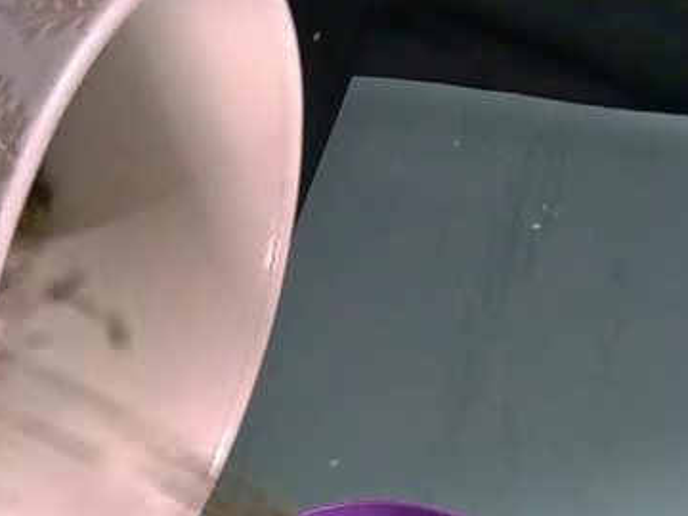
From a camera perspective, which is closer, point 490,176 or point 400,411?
point 400,411

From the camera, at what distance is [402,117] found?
94.0 centimetres

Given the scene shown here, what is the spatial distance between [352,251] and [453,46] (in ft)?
0.820

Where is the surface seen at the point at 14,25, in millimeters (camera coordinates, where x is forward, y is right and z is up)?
(95, -41, 29)

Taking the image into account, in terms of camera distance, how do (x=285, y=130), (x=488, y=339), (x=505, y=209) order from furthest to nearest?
(x=505, y=209) > (x=488, y=339) > (x=285, y=130)

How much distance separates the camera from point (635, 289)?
821 mm

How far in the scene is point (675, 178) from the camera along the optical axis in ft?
2.901

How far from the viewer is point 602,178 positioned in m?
0.887

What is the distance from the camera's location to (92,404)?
190 mm

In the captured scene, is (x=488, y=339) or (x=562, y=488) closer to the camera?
(x=562, y=488)

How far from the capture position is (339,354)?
79.7 cm

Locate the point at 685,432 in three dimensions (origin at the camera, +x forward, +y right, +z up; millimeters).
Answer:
(746, 342, -176)

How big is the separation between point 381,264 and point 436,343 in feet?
0.364

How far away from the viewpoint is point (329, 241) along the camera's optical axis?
2.831 ft

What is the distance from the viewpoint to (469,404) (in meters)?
0.767

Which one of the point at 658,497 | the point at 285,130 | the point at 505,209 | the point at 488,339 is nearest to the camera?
the point at 285,130

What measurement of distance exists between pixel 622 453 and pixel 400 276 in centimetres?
29.3

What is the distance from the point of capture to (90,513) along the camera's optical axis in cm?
16.5

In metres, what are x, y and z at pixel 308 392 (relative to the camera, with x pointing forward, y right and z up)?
(0.780, -0.037, -0.141)

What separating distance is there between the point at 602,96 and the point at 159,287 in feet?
2.435

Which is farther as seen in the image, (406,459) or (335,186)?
(335,186)

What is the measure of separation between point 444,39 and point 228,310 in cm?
71.0

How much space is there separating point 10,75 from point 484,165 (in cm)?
84.2
